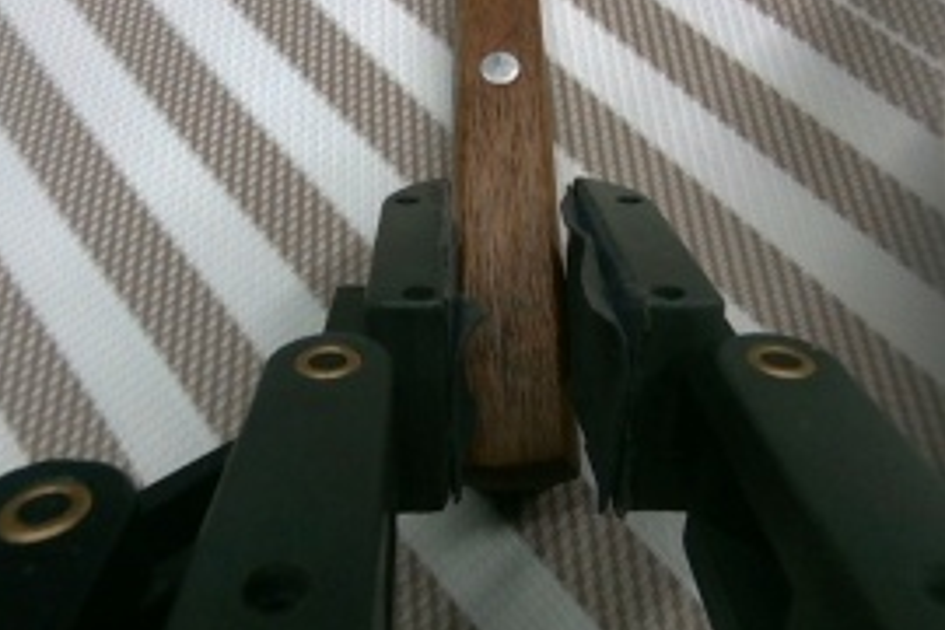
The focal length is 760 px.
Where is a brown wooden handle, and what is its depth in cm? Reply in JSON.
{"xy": [519, 460], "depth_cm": 8.9}
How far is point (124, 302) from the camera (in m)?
0.11
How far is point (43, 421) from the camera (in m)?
0.11
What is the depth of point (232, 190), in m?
0.12
